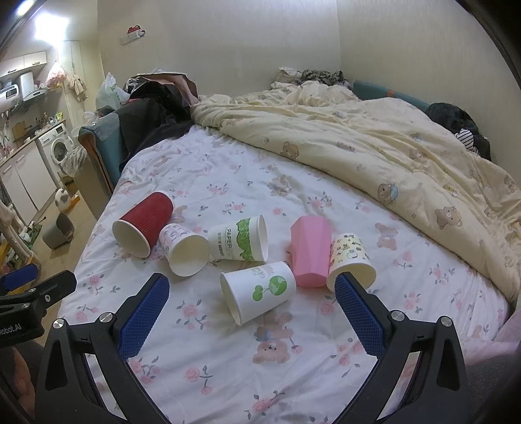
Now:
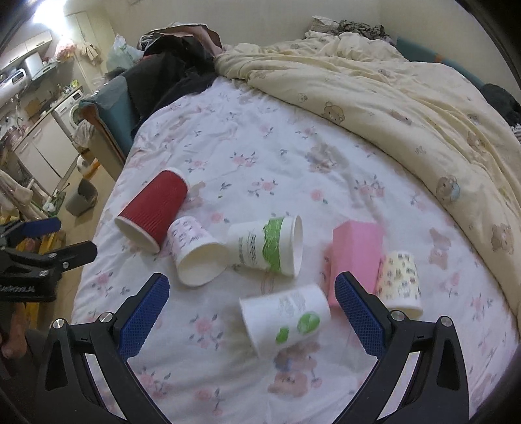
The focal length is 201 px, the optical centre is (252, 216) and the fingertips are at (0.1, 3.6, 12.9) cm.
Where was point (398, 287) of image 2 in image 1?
[346, 254]
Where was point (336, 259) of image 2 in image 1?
[295, 248]
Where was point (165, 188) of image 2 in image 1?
[155, 205]
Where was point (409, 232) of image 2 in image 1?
[356, 228]
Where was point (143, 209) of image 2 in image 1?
[138, 218]
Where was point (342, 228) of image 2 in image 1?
[296, 224]
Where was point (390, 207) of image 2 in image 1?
[338, 213]
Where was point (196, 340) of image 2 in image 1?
[182, 323]
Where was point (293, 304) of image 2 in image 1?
[264, 270]
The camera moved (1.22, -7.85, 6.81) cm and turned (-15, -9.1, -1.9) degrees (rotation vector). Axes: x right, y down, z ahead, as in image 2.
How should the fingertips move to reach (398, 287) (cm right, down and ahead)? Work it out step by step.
In image 1: (346, 254)
Lens distortion: too large to triangulate
Depth ≈ 15.4 cm
Right of the camera ≈ 14.8 cm
Down from the camera ≈ 7.2 cm
Offset = (right, down, depth) - fingertips = (14.8, 7.2, 15.4) - (0.1, 3.6, 12.9) = (14.7, 3.6, 2.5) cm
Between the fingers? no
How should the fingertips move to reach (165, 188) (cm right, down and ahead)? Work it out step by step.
In image 1: (155, 205)
Lens distortion: small
Without the rotation = (155, 205) rotated by (15, 9.1, 1.9) degrees = (189, 150)
Parallax in y = 150 - 188 = -38 px
Pixels from centre = 150 - 216 = -66 px
Depth = (focal length · move down - pixels from centre · move ahead) / parallax = (201 · (-7.85) - (-66) · 6.81) / (-38) = (-1577.85 - (-449.46)) / (-38) = -1128.39 / (-38) = 29.7 cm
Right of the camera ≈ -13.8 cm
Down from the camera ≈ -4.5 cm
Offset = (right, down, depth) - fingertips = (-13.8, -4.5, 29.7) - (0.1, 3.6, 12.9) = (-13.9, -8.1, 16.8) cm
Between the fingers? no
